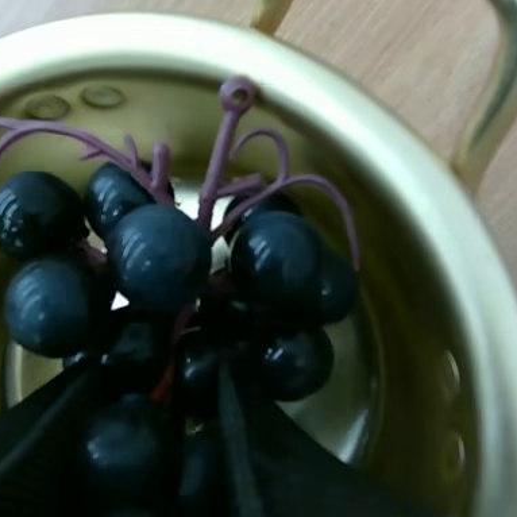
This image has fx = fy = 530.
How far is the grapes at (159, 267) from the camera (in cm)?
10.0
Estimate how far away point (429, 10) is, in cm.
16.0
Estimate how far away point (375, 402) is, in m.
0.144
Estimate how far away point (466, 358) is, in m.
0.086
